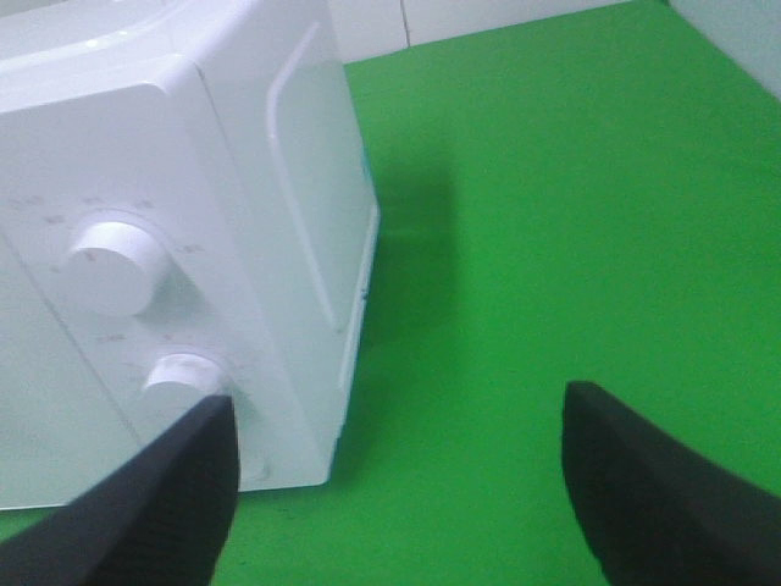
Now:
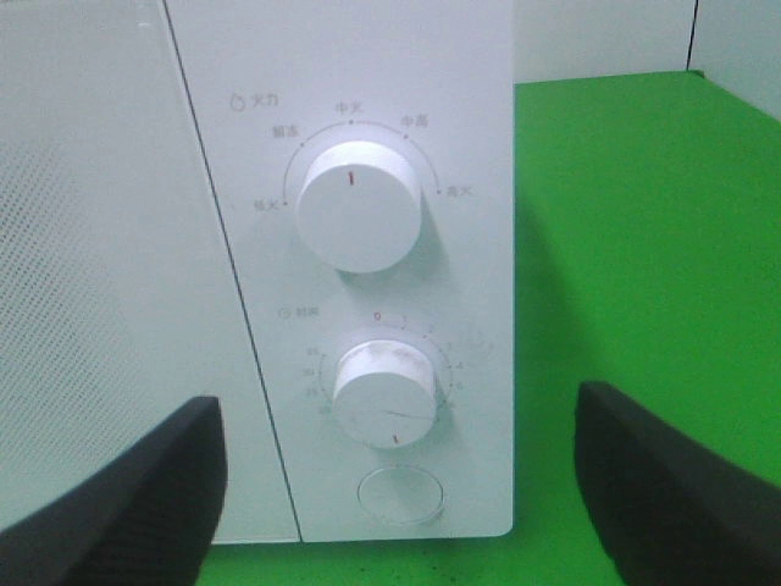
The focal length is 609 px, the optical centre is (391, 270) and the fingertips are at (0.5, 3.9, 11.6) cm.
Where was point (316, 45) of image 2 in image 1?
[55, 163]
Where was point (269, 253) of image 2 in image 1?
[74, 300]
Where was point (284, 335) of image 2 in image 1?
[107, 354]
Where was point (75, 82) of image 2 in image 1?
out of view
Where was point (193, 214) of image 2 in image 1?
[14, 278]
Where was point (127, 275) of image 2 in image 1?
out of view
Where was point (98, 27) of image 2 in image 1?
out of view
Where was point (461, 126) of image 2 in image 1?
[177, 205]
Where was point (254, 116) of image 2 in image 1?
[30, 212]
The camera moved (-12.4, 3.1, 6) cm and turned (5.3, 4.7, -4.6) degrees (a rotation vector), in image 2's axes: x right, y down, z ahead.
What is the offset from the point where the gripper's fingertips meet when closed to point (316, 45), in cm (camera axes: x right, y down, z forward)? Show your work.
Match in image 1: (55, 163)
Lens distortion: small
Without the rotation = (55, 163) rotated by (-5.3, -4.7, 4.6) degrees = (0, 187)
Shift in x = 0 - 316 = -316 px
Pixels from centre = 0 - 391 = -391 px
Depth = (focal length · move right - pixels from centre · move ahead) / shift = (609 · (-12.4) - (-391) · 6) / (-316) = (-7551.6 - (-2346)) / (-316) = -5205.6 / (-316) = 16.5 cm
Right of the camera = (x - centre x) · depth / focal length = (316 - 391) · 16.5 / 609 = -2.0 cm
Down from the camera = (y - centre y) · depth / focal length = (45 - 270) · 16.5 / 609 = -6.1 cm
Offset = (right, down, depth) - fingertips = (-2.0, -6.1, 16.5) - (0.5, 3.9, 11.6) = (-2.5, -10.0, 4.9) cm
If I closed now, would that point be between the fingertips? no
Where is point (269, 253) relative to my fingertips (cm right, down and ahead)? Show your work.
Match in image 1: (74, 300)
Lens distortion: small
Without the rotation = (74, 300) rotated by (-5.3, -4.7, 4.6) degrees = (1, 331)
Shift in x = 1 - 269 = -268 px
Pixels from centre = 1 - 391 = -390 px
Depth = (focal length · move right - pixels from centre · move ahead) / shift = (609 · (-12.4) - (-390) · 6) / (-268) = (-7551.6 - (-2340)) / (-268) = -5211.6 / (-268) = 19.4 cm
Right of the camera = (x - centre x) · depth / focal length = (269 - 391) · 19.4 / 609 = -3.9 cm
Down from the camera = (y - centre y) · depth / focal length = (253 - 270) · 19.4 / 609 = -0.5 cm
Offset = (right, down, depth) - fingertips = (-3.9, -0.5, 19.4) - (0.5, 3.9, 11.6) = (-4.4, -4.4, 7.8) cm
If I closed now, would that point be between the fingertips? no
